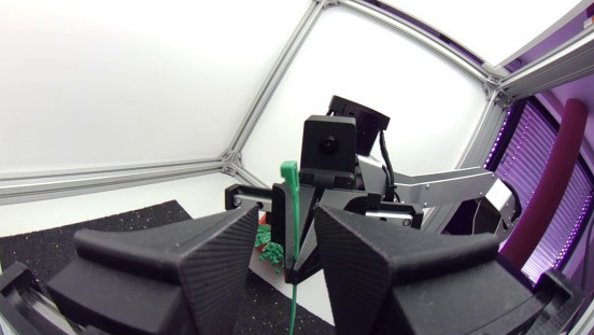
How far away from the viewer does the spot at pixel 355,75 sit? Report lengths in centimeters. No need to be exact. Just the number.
75
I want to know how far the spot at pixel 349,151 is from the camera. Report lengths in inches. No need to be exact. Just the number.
8
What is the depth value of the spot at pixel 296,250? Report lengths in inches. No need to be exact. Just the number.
5
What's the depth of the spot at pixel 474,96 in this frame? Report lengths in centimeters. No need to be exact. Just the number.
64
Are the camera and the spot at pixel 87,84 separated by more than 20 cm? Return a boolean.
True
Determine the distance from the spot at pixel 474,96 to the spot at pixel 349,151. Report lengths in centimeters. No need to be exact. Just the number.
74
